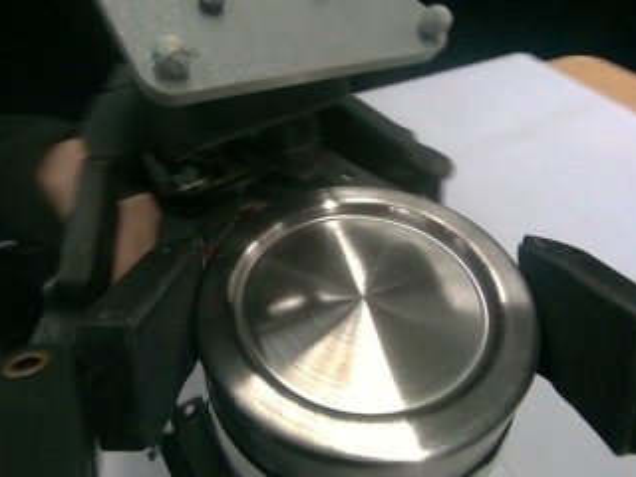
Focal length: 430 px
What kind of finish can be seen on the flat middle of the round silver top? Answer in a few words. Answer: Circular brushed metal finish
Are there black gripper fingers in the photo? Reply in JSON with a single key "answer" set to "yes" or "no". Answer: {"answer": "yes"}
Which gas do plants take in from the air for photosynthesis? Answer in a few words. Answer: Carbon dioxide
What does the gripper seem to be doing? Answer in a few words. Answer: Gripping a round metal-topped object
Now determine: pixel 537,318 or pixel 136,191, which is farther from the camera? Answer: pixel 136,191
